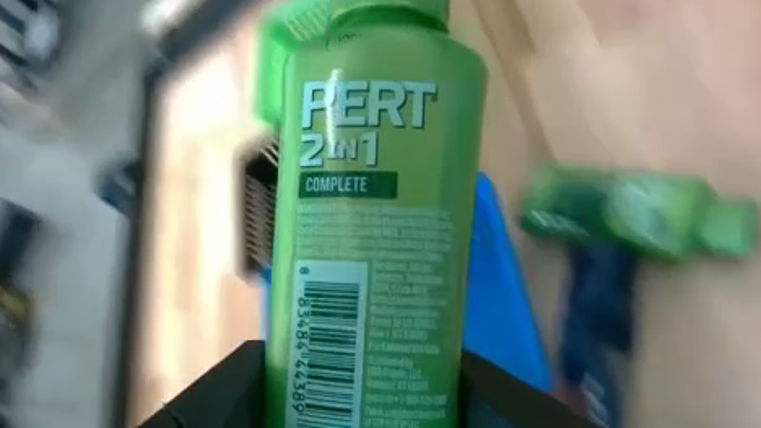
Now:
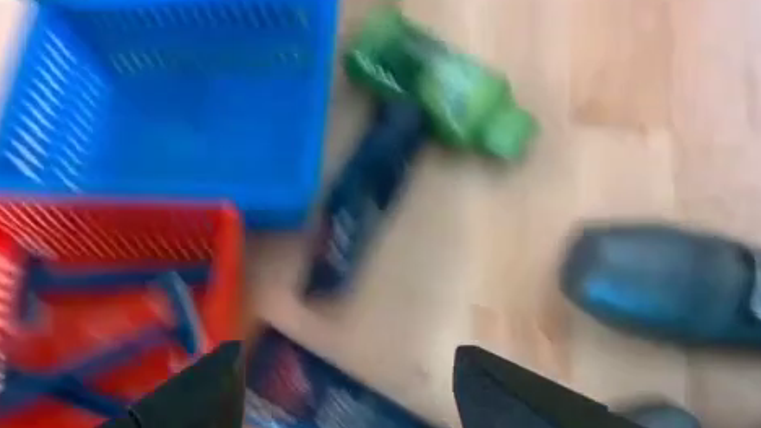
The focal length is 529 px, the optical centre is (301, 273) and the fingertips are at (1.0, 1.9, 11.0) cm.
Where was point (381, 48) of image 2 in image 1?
[551, 200]
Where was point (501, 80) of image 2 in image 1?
[696, 181]
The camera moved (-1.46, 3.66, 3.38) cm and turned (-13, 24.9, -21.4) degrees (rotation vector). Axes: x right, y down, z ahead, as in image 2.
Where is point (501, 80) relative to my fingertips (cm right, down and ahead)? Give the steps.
Match in image 1: (696, 181)
Lens distortion: small
With the camera's turn undone = (696, 181) rotated by (13, -24.9, 21.4) degrees = (447, 174)
Shift in y = 174 - 80 = 94 px
Pixels from centre = 174 - 273 = -99 px
Depth = (focal length * move down - pixels from centre * move ahead) / shift = (529 * 3.66 - (-99) * 3.38) / 94 = (1936.14 - (-334.62)) / 94 = 2270.76 / 94 = 24.2 cm
Right of the camera ~ 9.3 cm
Down from the camera ~ -9.0 cm
From the fingertips = (right, down, depth) - fingertips = (9.3, -9.0, 24.2) - (1.0, 1.9, 11.0) = (8.3, -10.9, 13.2) cm
Between the fingers? no
